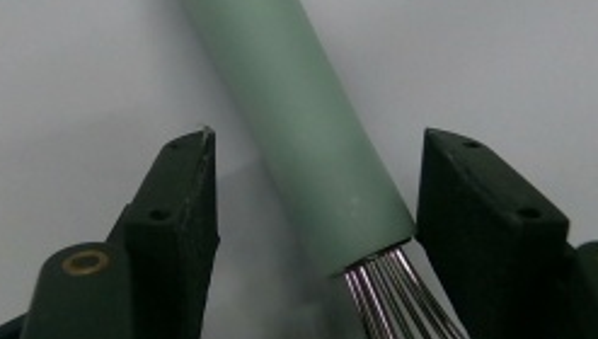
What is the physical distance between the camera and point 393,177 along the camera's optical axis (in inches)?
5.25

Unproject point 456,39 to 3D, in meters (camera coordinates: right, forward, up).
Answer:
(0.042, 0.143, 0.035)

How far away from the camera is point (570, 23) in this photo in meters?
0.148

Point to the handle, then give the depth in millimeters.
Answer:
[284, 83], 109 millimeters

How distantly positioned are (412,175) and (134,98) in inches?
2.85

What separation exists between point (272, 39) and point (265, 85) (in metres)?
0.010

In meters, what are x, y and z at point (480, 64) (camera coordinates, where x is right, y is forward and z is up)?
(0.048, 0.142, 0.028)

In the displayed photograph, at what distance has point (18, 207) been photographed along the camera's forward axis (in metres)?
0.120

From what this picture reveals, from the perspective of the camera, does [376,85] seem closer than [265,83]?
No

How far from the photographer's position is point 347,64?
13.8 centimetres

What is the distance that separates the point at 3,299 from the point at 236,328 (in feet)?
0.175

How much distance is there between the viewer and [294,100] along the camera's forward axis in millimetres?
108

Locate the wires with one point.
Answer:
[405, 337]

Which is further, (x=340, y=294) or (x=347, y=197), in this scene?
(x=340, y=294)

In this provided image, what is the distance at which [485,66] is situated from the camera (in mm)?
142

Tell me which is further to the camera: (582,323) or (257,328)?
(257,328)

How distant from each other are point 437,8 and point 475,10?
0.036 feet

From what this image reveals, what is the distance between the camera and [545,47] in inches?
5.73

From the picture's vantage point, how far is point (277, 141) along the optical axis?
110mm
